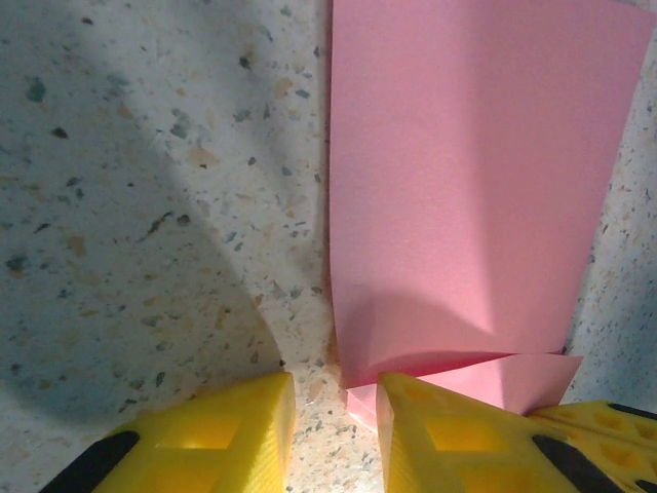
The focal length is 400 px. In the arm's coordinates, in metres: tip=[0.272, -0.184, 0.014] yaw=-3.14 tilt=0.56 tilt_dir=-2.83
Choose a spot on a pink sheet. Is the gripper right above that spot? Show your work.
Pink sheet: at (479, 110)
Going straight down, the gripper lands at: (322, 380)
Gap right in the image ≈ 0.043 m
Gap up in the image ≈ 0.063 m
Image right, in the arm's axes = (cos(yaw), sin(yaw)) = (cos(-3.14), sin(-3.14)) = (-1.000, -0.002)
Image up, in the arm's axes = (-sin(yaw), cos(yaw)) = (0.002, -1.000)
Move = gap right × image right + gap up × image up = 0.043 × (-1.000, -0.002) + 0.063 × (0.002, -1.000) = (-0.043, -0.063) m
Goal = tip + move = (0.272, -0.184) + (-0.043, -0.063) = (0.229, -0.247) m
Length of the move = √((-0.043)² + (-0.063)²) = 0.076 m
Lined up (within 0.02 m)? 0.076 ≥ 0.02, so no
